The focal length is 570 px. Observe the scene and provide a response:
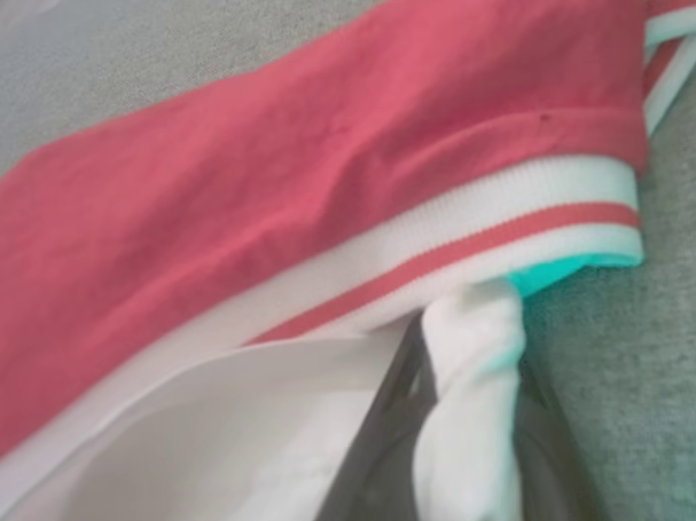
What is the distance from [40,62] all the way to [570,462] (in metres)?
0.295

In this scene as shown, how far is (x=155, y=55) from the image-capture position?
21.4 centimetres

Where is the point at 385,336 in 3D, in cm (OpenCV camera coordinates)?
(0.6, 1.3, 9.4)

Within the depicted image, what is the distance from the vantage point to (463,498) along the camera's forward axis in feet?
0.207

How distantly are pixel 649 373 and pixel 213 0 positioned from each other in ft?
0.658

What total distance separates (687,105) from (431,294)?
0.186 ft

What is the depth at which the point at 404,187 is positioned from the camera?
0.312ft

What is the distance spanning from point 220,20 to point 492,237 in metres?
0.152

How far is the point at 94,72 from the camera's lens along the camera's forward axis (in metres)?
0.235

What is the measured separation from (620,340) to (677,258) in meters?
0.016

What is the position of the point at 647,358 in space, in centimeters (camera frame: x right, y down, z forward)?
(4.3, 1.4, 7.6)

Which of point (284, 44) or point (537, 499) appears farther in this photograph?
point (284, 44)

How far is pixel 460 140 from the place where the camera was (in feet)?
0.302

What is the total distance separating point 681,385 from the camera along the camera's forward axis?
7.2 centimetres

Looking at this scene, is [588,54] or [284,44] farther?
[284,44]

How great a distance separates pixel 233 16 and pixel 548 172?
0.148m

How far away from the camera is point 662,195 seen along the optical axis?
86 mm

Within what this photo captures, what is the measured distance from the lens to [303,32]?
0.554 ft

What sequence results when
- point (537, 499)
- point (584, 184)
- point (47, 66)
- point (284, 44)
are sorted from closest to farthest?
point (537, 499) < point (584, 184) < point (284, 44) < point (47, 66)

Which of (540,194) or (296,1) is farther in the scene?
(296,1)

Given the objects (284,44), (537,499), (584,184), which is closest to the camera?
(537,499)

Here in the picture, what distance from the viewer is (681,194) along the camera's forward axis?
0.276ft

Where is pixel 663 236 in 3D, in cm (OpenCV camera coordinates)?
(5.0, -0.4, 8.3)
